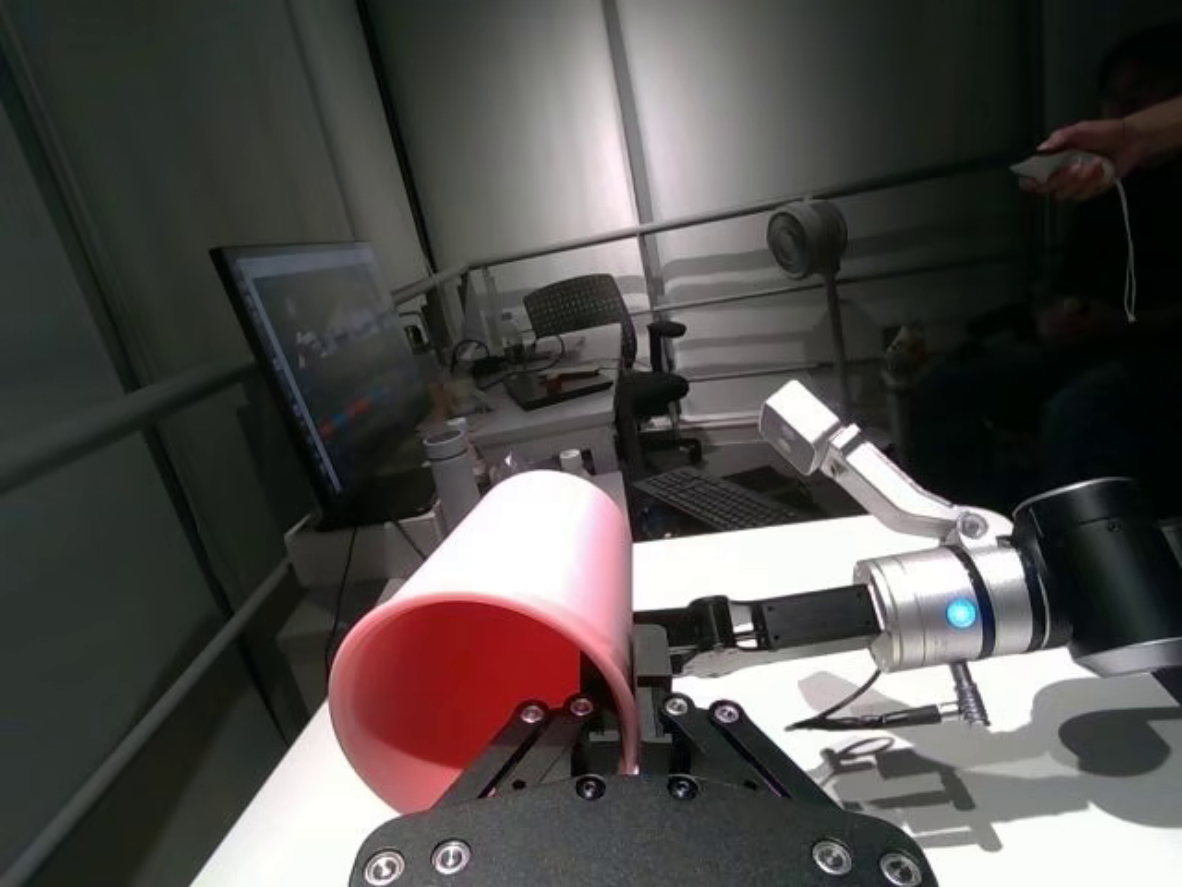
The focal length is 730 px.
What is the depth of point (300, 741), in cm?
56.1
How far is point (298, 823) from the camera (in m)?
0.48
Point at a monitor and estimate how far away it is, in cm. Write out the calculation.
Position in the image: (314, 305)
Edges: (289, 247), (381, 462)
Apparent span = √((381 - 289)² + (462 - 247)²) = 234 px
True span ≈ 35.3 cm
Distance from the camera = focal length × true span / apparent span = 730 × 35.3 / 234 = 110.1 cm
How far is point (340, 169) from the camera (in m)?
2.33
